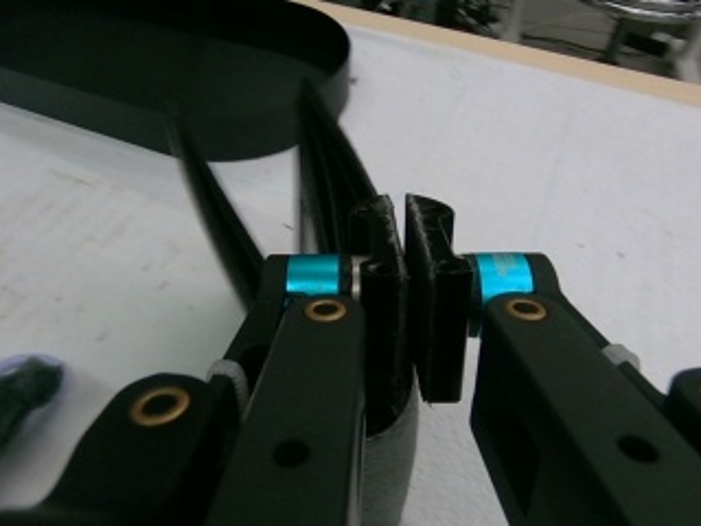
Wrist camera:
Find the difference in distance from the camera, the spot at pixel [599, 31] versus the spot at pixel [647, 79].
Depth difference is 146 cm.
Tell me the distance from the viewpoint to the spot at pixel [364, 82].
That's 33 cm.
Along the viewing direction, how far away is the spot at pixel [555, 141]?
The depth is 29 cm.
What distance separates the spot at pixel [77, 176] from the camera?
Roughly 26 cm from the viewpoint.
Estimate depth: the spot at pixel [130, 502].
The camera is 5 cm from the spot at pixel [130, 502].
Could you estimate how far the spot at pixel [220, 292] is from the camera?
I'd say 21 cm.
Could you work out the distance between the spot at pixel [555, 141] and the spot at pixel [364, 82]?
I get 13 cm.
